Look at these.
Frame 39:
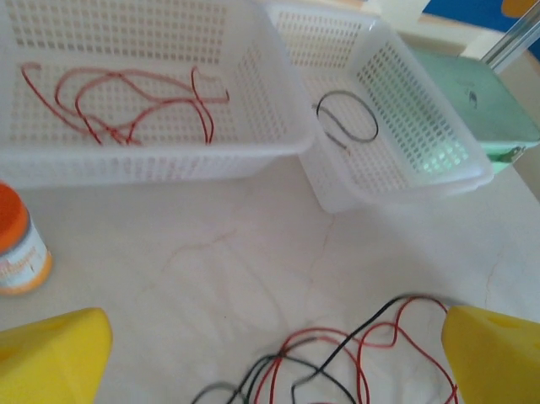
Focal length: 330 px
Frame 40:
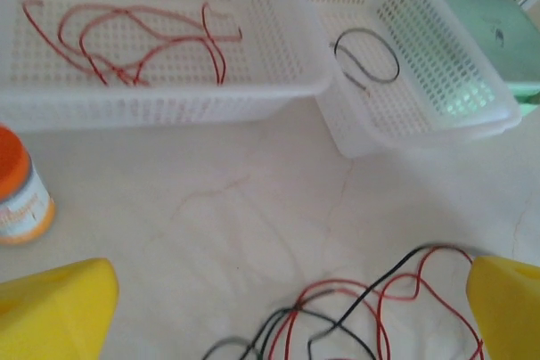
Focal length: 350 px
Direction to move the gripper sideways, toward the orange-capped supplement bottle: left.
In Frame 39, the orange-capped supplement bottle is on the left.
